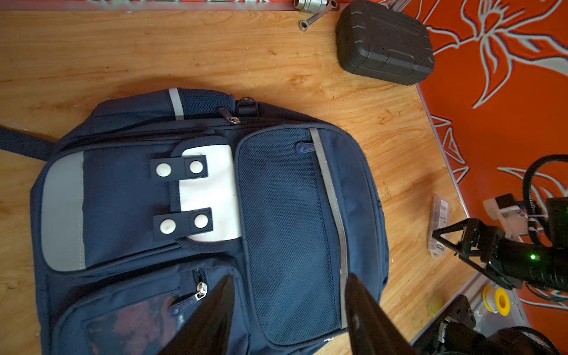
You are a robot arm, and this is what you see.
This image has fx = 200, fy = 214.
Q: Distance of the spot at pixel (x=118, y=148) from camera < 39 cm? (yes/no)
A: Yes.
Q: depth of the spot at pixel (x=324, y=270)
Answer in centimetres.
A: ~24.9 cm.
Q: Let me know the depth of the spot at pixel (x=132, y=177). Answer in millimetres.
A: ~222 mm.
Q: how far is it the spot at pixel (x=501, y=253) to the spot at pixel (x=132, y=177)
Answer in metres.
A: ~0.557 m.
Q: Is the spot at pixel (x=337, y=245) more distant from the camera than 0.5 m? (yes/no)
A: No.
